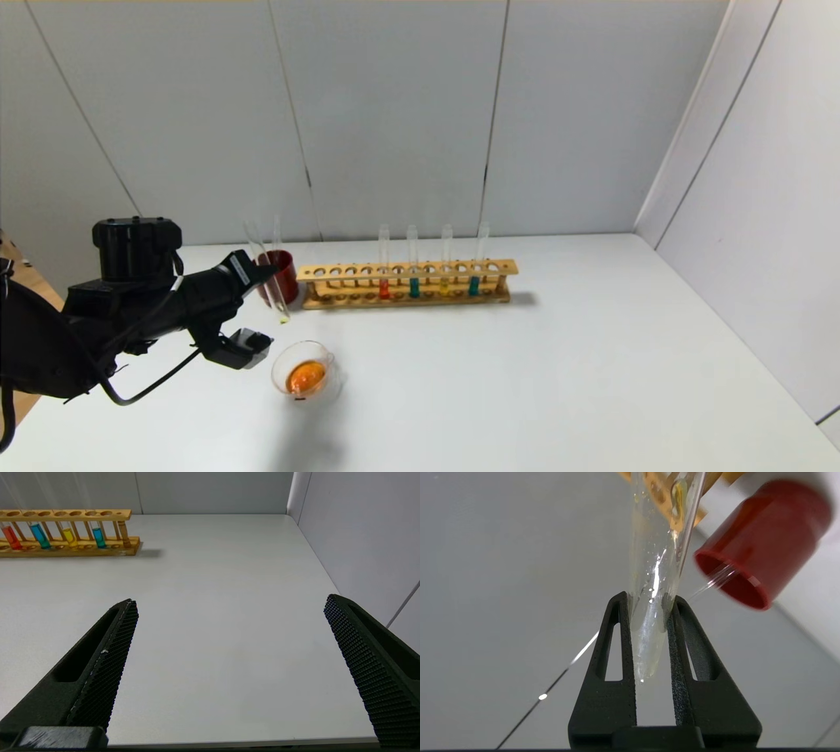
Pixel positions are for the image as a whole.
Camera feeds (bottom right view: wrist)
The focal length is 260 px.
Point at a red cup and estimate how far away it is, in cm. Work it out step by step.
Position in the image: (762, 544)
Edge pixels: (733, 511), (802, 567)
Size in pixels = sqrt((802 - 733)^2 + (567 - 511)^2) = 89 px
Physical size: about 7.4 cm
Distance from the camera = focal length * physical size / size in pixels = 260 * 7.4 / 89 = 21.6 cm
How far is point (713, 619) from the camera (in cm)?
42.8
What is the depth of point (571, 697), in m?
0.433
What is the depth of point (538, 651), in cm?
42.2
